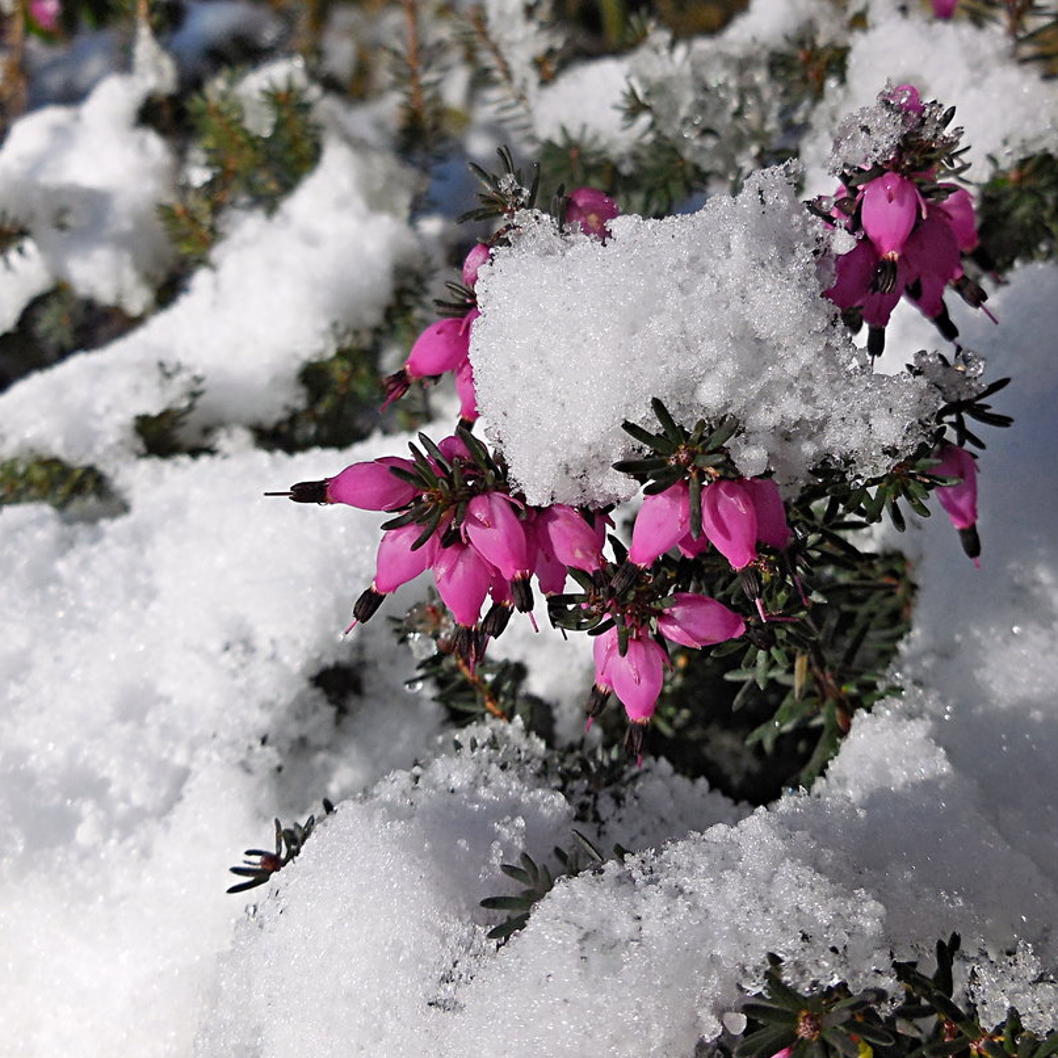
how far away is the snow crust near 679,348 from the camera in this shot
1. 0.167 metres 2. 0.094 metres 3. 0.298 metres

2.

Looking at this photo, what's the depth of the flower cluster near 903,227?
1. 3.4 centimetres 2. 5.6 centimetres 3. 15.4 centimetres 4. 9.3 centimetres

4.

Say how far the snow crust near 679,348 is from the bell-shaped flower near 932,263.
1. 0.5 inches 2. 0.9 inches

2.

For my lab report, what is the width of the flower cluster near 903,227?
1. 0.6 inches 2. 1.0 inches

1.

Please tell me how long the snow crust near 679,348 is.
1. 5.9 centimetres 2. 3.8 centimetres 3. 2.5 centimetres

2.

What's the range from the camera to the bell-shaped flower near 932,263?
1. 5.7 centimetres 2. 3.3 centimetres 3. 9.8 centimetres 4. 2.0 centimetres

3.

